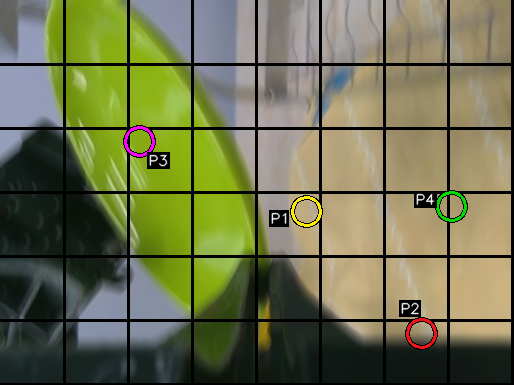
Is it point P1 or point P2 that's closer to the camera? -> point P2
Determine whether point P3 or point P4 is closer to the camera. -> point P3
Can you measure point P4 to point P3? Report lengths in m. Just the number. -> 0.246
